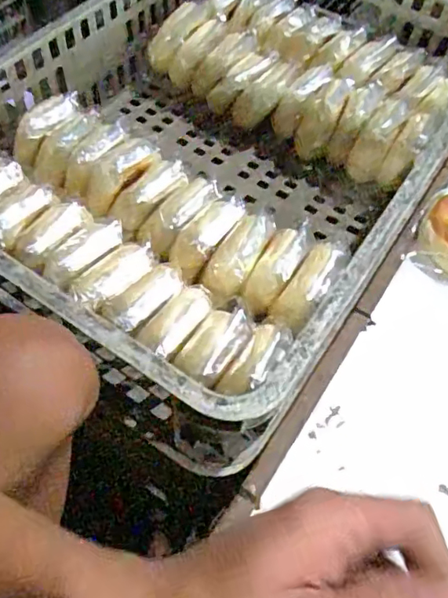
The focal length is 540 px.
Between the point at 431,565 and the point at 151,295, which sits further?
the point at 151,295

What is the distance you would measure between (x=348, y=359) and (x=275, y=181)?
9.63 inches

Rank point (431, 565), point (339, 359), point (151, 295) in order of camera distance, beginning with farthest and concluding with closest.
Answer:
point (339, 359) > point (151, 295) > point (431, 565)

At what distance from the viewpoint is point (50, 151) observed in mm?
546

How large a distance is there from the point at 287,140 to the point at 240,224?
7.98 inches

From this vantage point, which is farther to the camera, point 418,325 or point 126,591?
point 418,325

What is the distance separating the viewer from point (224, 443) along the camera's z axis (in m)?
0.463

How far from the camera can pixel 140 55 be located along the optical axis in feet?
2.228

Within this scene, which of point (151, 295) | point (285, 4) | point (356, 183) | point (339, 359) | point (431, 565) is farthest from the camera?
point (285, 4)

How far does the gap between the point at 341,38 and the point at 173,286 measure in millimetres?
443

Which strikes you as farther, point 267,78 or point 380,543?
point 267,78

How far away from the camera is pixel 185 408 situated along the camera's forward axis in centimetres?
44.8

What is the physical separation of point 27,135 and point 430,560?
1.777ft

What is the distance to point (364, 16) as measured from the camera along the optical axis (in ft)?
2.304

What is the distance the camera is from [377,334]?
1.808 ft

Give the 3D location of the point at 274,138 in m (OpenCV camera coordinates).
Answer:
(0.062, -0.199, 0.663)

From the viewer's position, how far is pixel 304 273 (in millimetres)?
476

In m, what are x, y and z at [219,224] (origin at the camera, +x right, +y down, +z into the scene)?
(-0.005, -0.070, 0.503)

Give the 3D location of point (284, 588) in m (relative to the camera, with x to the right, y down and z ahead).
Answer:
(0.020, 0.099, 0.192)

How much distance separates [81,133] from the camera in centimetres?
56.9

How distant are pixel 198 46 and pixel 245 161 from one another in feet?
0.547

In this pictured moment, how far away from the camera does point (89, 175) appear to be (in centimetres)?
54.1

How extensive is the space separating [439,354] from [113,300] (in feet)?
1.092
